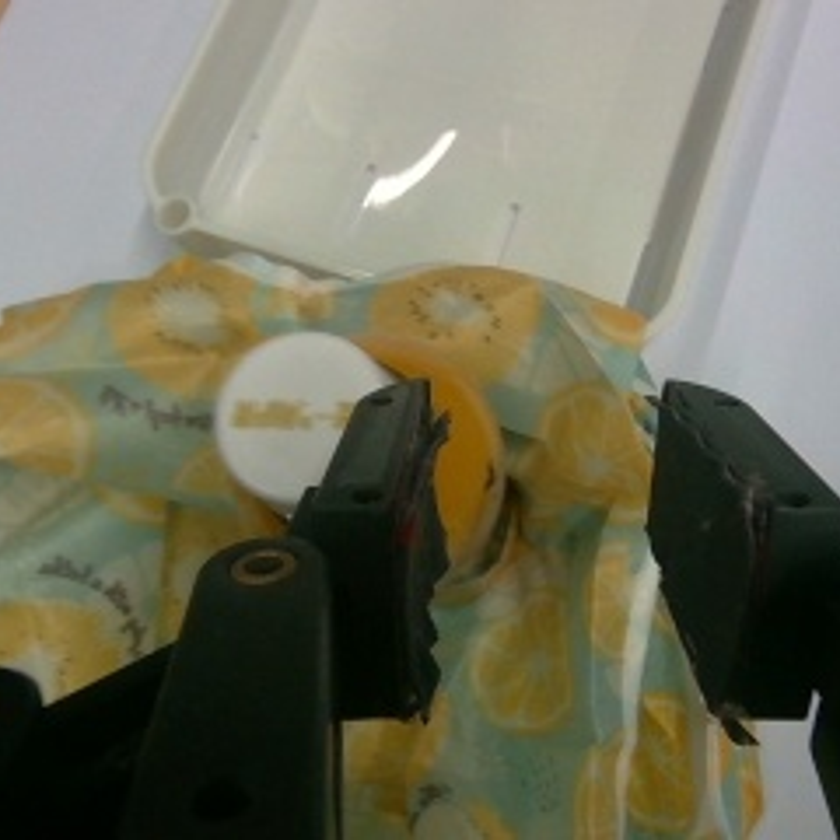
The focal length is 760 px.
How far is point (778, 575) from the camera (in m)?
0.076
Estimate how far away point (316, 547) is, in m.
0.078
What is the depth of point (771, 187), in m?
0.307
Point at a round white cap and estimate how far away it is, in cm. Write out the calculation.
Location: (306, 421)
Opposite edges: (234, 479), (341, 336)
Apparent size = sqrt((341 - 234)^2 + (479 - 336)^2) = 179 px
Actual size: about 4.1 cm
Depth = focal length * actual size / apparent size = 760 * 4.1 / 179 = 17.4 cm
